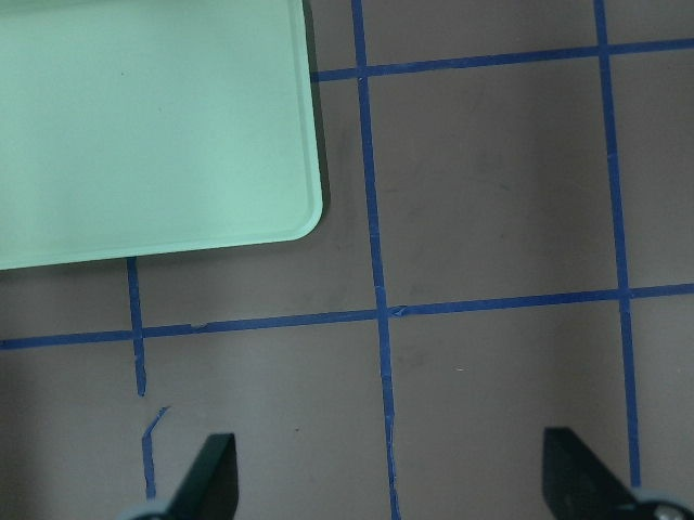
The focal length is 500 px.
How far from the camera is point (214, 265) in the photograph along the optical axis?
49.7cm

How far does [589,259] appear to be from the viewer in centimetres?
49.1

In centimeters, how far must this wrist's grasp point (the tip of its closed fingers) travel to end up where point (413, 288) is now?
34.0

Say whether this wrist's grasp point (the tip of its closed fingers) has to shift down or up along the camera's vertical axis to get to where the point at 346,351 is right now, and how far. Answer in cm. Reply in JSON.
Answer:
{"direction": "down", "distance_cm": 3.1}

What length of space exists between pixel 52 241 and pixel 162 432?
0.720 ft

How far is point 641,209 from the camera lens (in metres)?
0.49

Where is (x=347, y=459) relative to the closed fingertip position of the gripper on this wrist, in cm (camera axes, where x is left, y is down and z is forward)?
(1.3, 14.0, 34.1)

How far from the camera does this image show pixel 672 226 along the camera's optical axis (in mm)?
488

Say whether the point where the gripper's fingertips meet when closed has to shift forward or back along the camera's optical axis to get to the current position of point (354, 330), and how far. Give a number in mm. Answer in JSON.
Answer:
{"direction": "forward", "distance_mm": 337}

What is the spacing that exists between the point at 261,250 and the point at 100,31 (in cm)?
26.5

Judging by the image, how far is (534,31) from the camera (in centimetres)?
48.4

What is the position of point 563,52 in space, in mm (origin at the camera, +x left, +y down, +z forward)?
(-207, -202, 484)

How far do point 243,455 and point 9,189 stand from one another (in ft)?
1.16

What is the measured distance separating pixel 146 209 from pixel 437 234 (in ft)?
0.94

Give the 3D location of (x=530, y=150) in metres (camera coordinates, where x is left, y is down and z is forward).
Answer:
(-0.177, -0.109, 0.488)

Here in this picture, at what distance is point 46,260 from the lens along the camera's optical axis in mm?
492

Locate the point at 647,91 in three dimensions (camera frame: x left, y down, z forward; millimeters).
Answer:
(-289, -165, 484)

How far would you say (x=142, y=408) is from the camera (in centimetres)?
50.2

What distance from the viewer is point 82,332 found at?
1.641 feet

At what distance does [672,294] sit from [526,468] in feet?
0.73

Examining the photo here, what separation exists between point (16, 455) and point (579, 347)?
0.57 m

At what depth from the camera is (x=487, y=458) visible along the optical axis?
50.0 centimetres
